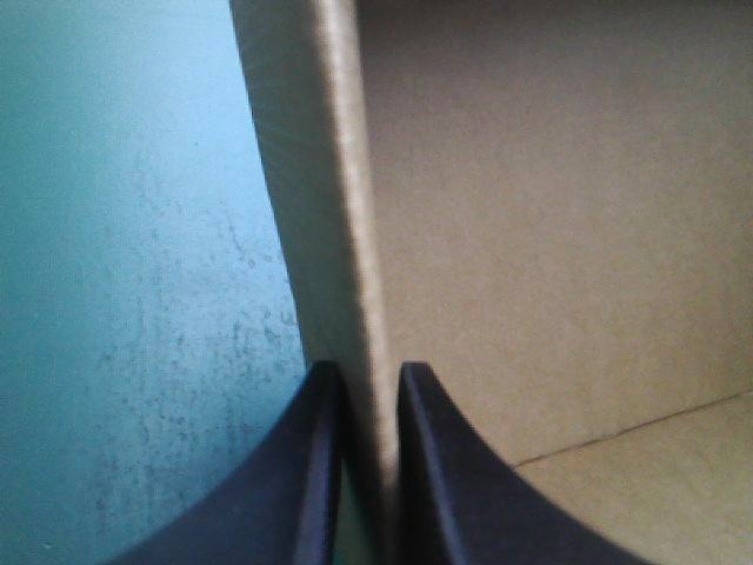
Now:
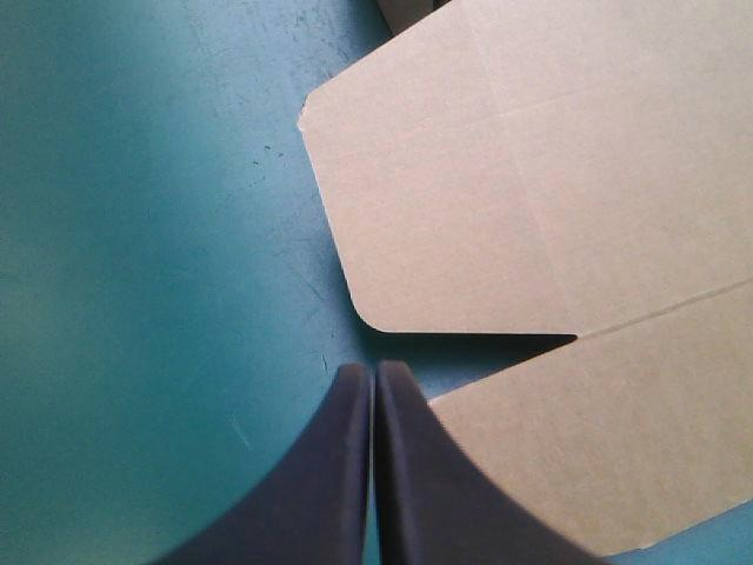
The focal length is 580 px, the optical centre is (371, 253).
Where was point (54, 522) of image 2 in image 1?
out of view
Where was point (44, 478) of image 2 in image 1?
out of view
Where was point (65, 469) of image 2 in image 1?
out of view
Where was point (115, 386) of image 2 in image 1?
out of view
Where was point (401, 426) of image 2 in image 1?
on the gripper
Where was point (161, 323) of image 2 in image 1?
out of view
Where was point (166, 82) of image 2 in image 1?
out of view
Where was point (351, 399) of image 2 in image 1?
on the gripper
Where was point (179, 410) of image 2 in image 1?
out of view
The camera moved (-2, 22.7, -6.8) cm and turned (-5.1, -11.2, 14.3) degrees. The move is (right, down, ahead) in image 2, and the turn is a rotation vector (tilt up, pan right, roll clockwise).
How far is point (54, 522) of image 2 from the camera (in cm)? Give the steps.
Match in image 1: out of view, so can't triangulate
Depth by eye ≈ 28.2 cm
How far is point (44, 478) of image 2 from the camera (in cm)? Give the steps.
Match in image 1: out of view, so can't triangulate
Depth by eye ≈ 29.0 cm
